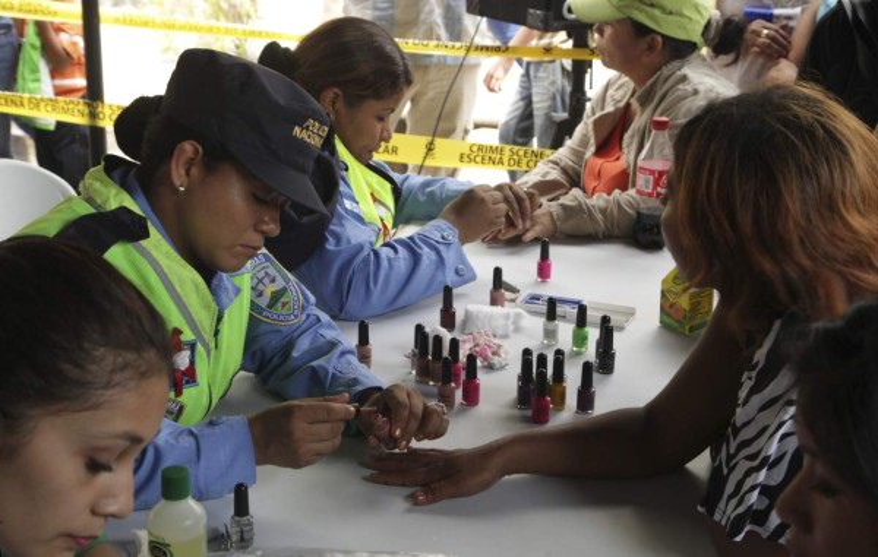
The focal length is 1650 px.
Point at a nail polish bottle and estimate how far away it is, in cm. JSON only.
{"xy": [240, 519], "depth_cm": 170.4}
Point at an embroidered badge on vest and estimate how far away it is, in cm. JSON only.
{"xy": [272, 291], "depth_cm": 208.3}
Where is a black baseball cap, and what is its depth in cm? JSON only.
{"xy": [258, 123], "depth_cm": 183.7}
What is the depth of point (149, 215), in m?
1.892
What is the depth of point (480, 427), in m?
1.952
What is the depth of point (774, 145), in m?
1.715
